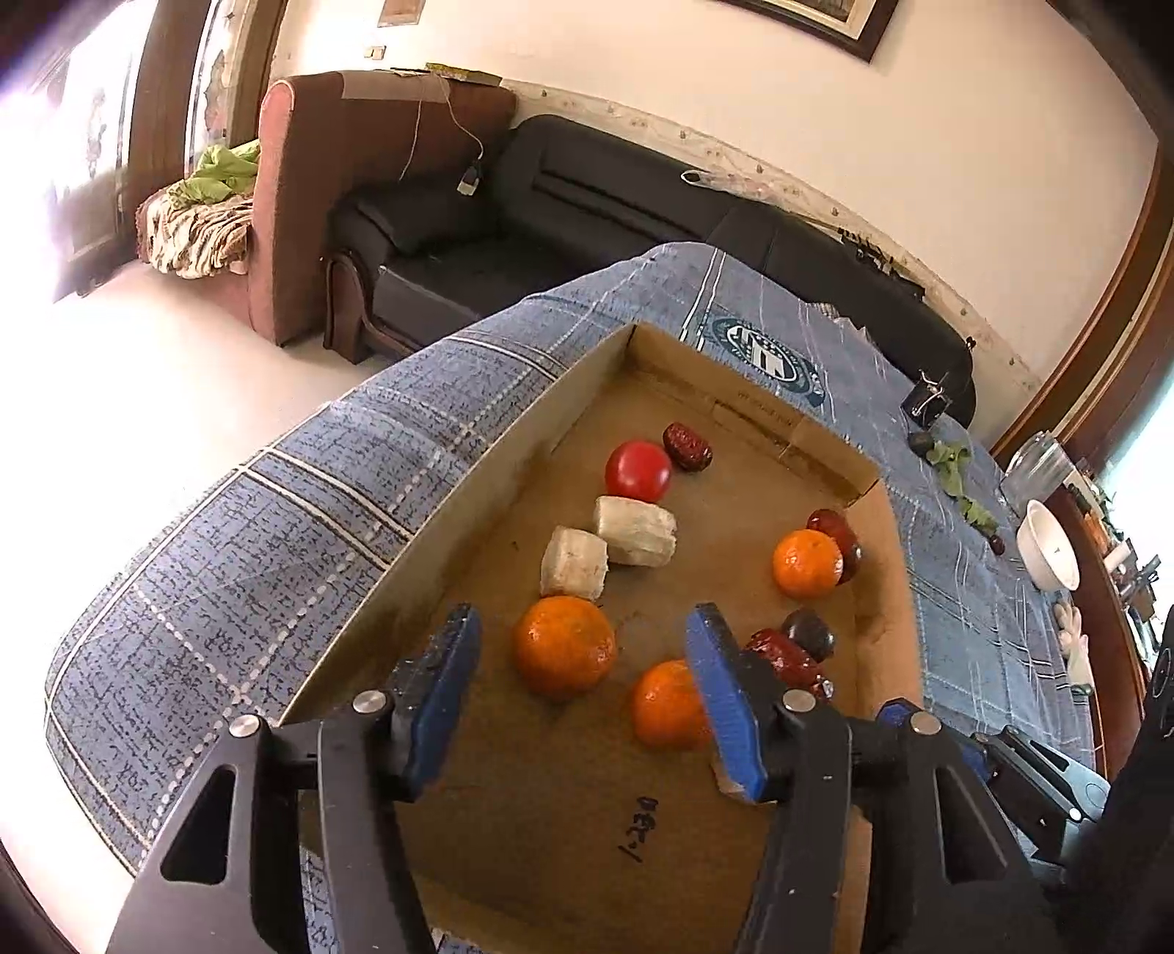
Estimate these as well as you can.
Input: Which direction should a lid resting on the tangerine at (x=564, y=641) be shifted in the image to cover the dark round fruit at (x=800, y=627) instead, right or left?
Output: right
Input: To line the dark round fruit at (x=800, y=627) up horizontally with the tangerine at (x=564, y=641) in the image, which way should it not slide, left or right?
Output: right
